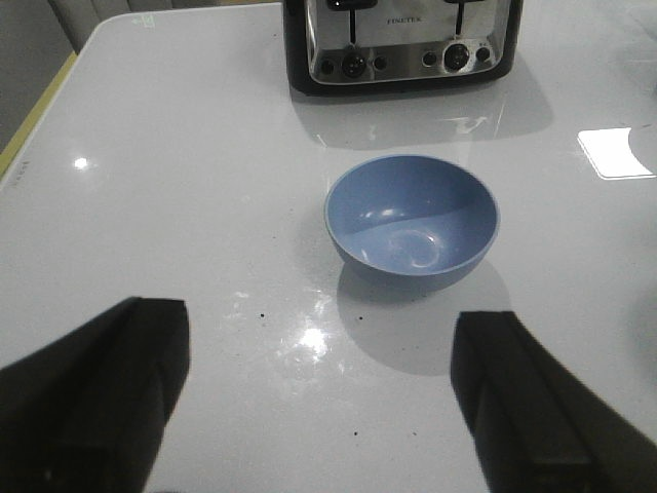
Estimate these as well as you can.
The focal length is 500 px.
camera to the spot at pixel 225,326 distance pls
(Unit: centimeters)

39.5

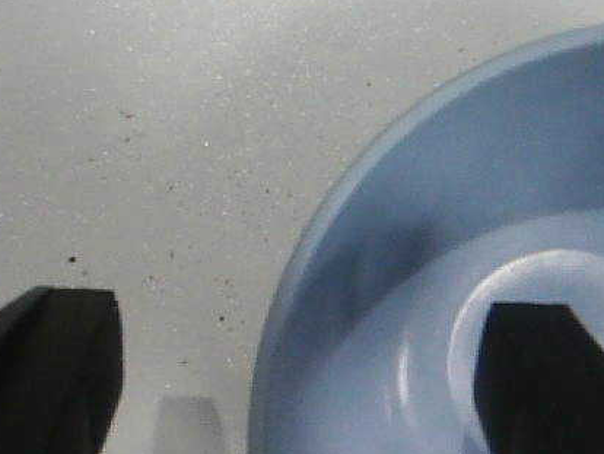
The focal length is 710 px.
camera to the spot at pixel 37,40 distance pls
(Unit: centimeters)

18.2

